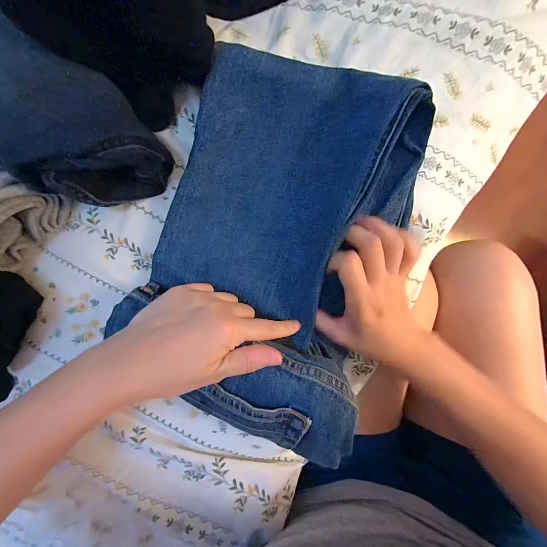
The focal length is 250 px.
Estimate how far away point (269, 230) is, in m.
0.176
